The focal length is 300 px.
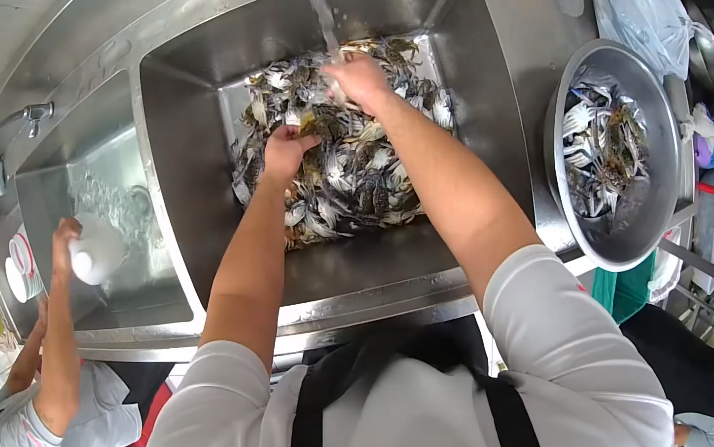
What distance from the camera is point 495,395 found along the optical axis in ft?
0.624

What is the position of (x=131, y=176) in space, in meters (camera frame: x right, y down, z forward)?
(-0.669, -0.142, 0.713)

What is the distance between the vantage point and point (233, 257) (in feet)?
1.245

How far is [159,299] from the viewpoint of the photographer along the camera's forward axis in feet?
2.137

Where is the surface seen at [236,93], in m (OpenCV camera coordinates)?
(-0.330, -0.356, 0.735)

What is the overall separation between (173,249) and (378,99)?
0.423 m

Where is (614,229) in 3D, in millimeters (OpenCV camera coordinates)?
(478, 10, 413)

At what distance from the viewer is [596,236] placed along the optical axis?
417mm

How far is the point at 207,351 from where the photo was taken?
0.825 ft

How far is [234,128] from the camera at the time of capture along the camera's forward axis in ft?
2.468

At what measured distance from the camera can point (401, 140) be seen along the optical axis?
36.6 cm

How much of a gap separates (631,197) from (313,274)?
77.2 centimetres

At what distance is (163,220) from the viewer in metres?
0.456

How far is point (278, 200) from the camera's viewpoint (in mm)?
465

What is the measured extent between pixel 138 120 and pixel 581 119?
754mm

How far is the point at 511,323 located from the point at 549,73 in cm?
43.0

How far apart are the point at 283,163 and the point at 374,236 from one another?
1.136 ft
